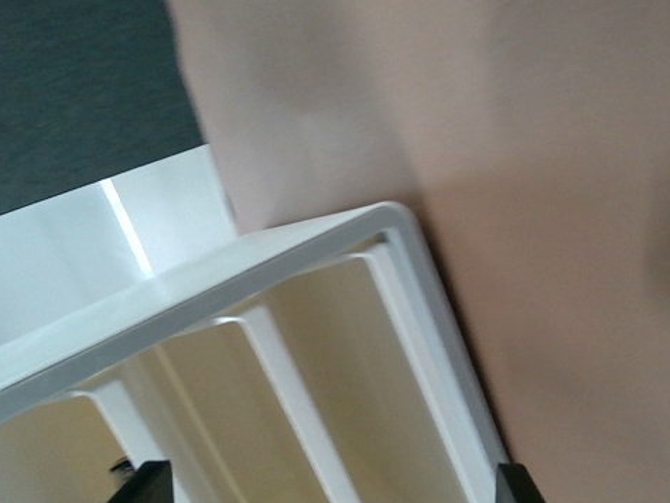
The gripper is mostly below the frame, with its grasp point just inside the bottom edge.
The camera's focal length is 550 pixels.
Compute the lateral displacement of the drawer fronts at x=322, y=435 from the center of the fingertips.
left by 0.011 m
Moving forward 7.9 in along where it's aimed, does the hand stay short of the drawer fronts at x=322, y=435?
no
